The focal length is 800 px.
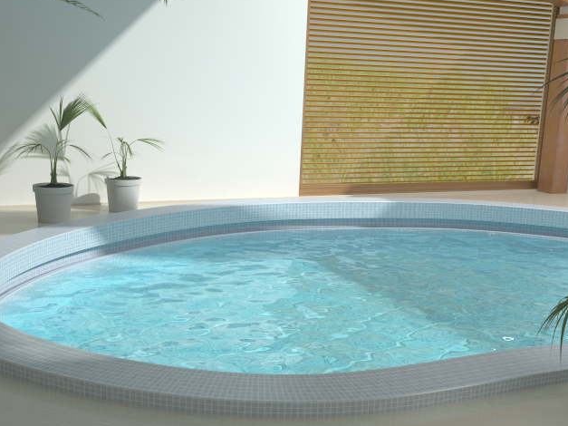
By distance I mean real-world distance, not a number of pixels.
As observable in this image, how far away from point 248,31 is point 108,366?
6.56 m

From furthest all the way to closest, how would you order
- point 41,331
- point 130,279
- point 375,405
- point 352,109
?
point 352,109 > point 130,279 > point 41,331 > point 375,405

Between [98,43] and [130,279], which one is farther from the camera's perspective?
[98,43]

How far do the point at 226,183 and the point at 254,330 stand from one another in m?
4.46

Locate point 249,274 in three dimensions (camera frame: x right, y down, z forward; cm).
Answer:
(-32, 57, 740)

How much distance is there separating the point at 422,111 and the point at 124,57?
31.1ft

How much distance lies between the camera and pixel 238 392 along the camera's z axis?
3.72 metres

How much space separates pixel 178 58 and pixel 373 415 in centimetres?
660

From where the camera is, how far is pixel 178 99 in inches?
376

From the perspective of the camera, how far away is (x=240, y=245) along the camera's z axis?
8.67 m

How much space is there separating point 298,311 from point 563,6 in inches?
300

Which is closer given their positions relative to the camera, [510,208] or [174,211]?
[174,211]

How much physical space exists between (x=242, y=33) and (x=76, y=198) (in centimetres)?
279

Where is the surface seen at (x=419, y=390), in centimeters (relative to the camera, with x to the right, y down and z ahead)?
(66, 85, 385)

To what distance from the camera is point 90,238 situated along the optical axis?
759cm

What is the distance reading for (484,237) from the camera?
31.8 feet

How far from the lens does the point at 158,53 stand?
9.37m

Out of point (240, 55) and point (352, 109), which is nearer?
point (240, 55)

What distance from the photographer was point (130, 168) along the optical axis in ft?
31.0

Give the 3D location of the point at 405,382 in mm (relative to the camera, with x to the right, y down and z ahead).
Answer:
(599, 837, 3938)

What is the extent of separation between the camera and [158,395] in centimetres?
367

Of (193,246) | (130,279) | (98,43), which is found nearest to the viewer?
(130,279)

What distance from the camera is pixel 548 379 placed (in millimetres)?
4209
